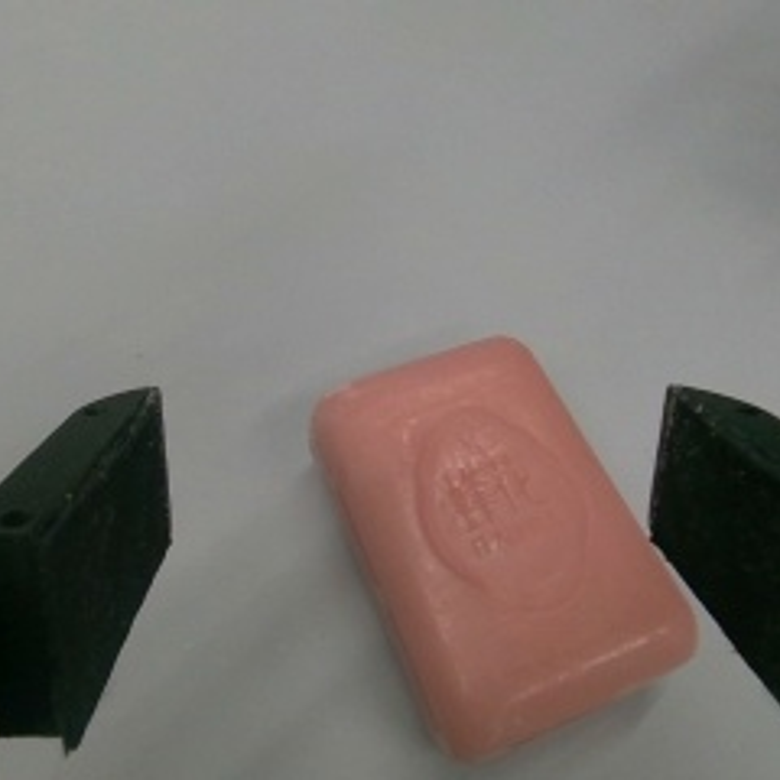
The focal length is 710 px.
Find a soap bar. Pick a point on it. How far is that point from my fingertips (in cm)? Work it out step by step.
Where the fingertips would meet: pixel (398, 437), depth ≈ 11.4 cm
Soap bar: pixel (531, 602), depth ≈ 12.9 cm
Ahead = object depth - fingertip depth = 12.9 - 11.4 = 1.5 cm
Right of the fingertips ≈ 2.6 cm
Down from the fingertips ≈ 3.2 cm
Total distance = sqrt(ahead^2 + right^2 + down^2) = sqrt(1.5^2 + 2.6^2 + 3.2^2) = 4.4 cm
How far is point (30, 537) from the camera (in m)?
0.065
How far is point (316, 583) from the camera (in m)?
0.158
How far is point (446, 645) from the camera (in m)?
0.126
